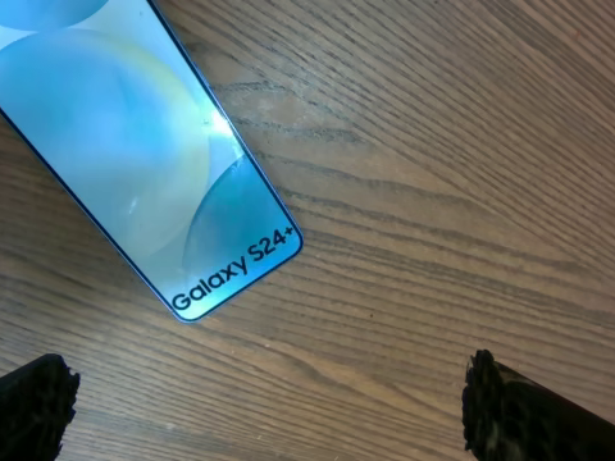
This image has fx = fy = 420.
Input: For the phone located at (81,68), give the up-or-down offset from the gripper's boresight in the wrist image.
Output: Up by 5.8 cm
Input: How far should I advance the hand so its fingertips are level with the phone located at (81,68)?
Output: 10.5 cm
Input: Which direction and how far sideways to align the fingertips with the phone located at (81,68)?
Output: Left by 7.6 cm
